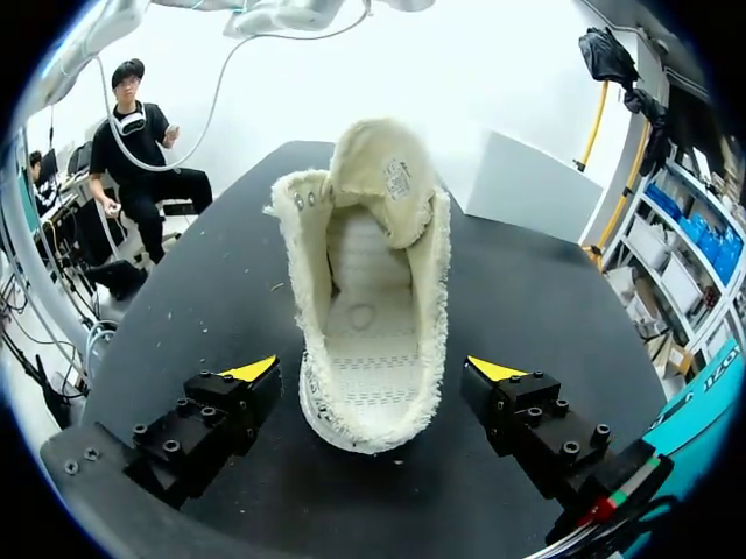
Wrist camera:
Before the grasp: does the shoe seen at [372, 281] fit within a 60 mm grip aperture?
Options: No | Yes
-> No
